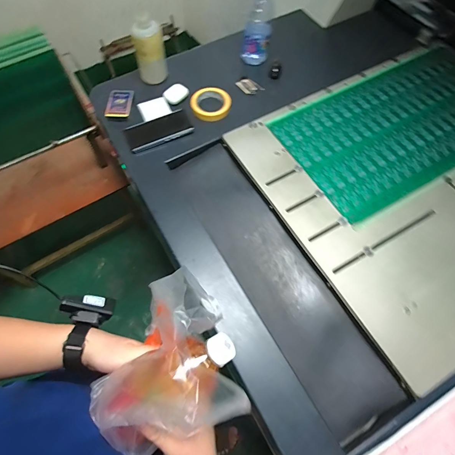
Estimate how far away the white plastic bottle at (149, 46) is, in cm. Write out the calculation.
Edge pixels: (143, 17), (157, 84)
True span across the line of sight ≈ 17.8 cm
Span in the image = √((157 - 143)² + (84 - 17)²) = 68 px
Focal length ≈ 300 px
Distance from the camera = focal length × true span / span in the image = 300 × 17.8 / 68 = 78.5 cm
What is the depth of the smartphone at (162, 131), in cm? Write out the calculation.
Edge pixels: (126, 142), (189, 120)
True span across the line of sight ≈ 17.0 cm
Span in the image = √((189 - 126)² + (142 - 120)²) = 67 px
Distance from the camera = focal length × true span / span in the image = 300 × 17.0 / 67 = 76.1 cm
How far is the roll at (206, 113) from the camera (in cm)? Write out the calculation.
Edge pixels: (189, 103), (231, 103)
True span across the line of sight ≈ 11.2 cm
Span in the image = 231 - 189 = 42 px
Distance from the camera = focal length × true span / span in the image = 300 × 11.2 / 42 = 80.0 cm
